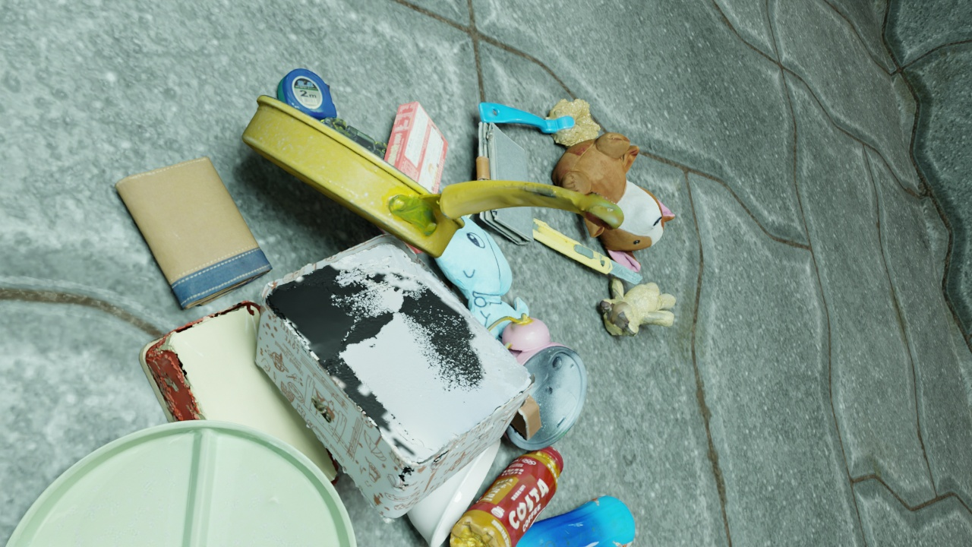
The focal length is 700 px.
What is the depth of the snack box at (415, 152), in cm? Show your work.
Edges: (400, 105), (436, 192)
Physical size ~ 10.2 cm
Size in pixels = sqrt((436 - 400)**2 + (192 - 105)**2) = 94 px
Depth = focal length * physical size / size in pixels = 700 * 10.2 / 94 = 76.0 cm
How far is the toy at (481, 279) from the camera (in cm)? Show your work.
Edges: (462, 217), (528, 309)
Physical size ~ 12.7 cm
Size in pixels = sqrt((528 - 462)**2 + (309 - 217)**2) = 113 px
Depth = focal length * physical size / size in pixels = 700 * 12.7 / 113 = 78.7 cm
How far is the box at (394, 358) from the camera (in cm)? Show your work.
Edges: (301, 267), (463, 468)
Physical size ~ 21.0 cm
Size in pixels = sqrt((463 - 301)**2 + (468 - 267)**2) = 258 px
Depth = focal length * physical size / size in pixels = 700 * 21.0 / 258 = 57.0 cm
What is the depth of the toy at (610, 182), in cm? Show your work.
Edges: (560, 157), (639, 269)
Physical size ~ 18.9 cm
Size in pixels = sqrt((639 - 560)**2 + (269 - 157)**2) = 137 px
Depth = focal length * physical size / size in pixels = 700 * 18.9 / 137 = 96.6 cm
